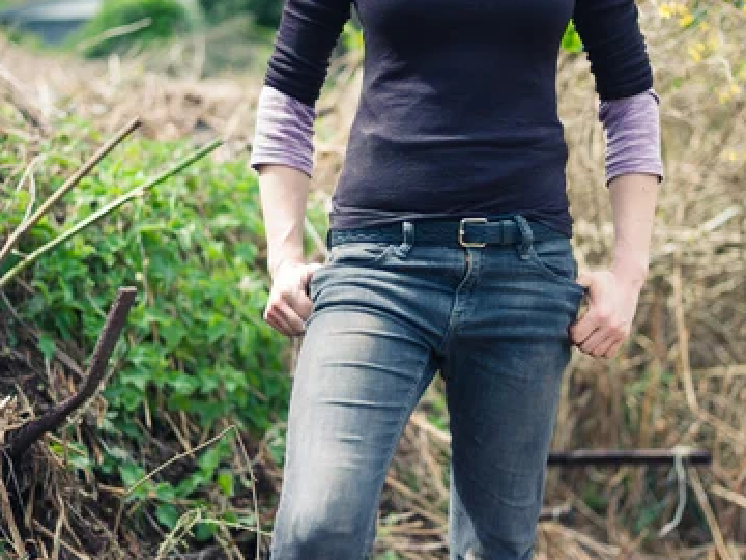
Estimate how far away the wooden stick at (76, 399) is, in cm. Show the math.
Endpoints: (136, 291), (11, 461)
Actual span ≈ 42.0 cm
Span in the image = sqrt((136 - 11)^2 + (461 - 291)^2) = 211 px
Focal length ≈ 1170 px
Depth = focal length * actual span / span in the image = 1170 * 42.0 / 211 = 232.9 cm
